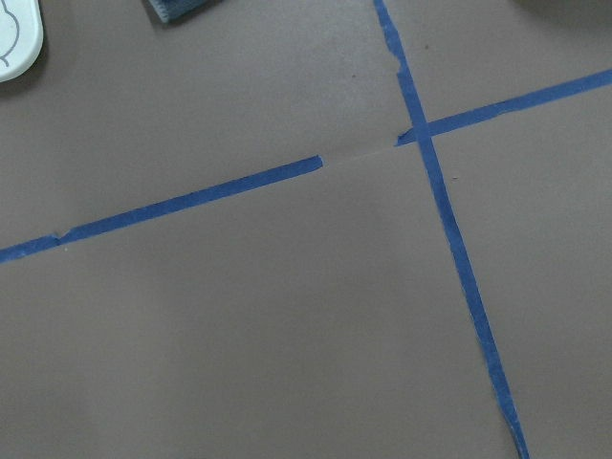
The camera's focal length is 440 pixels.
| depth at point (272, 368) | 30 cm. |
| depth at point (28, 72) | 33 cm. |
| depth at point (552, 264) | 29 cm. |
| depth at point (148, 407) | 30 cm. |
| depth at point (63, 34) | 33 cm. |
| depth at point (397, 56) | 31 cm. |
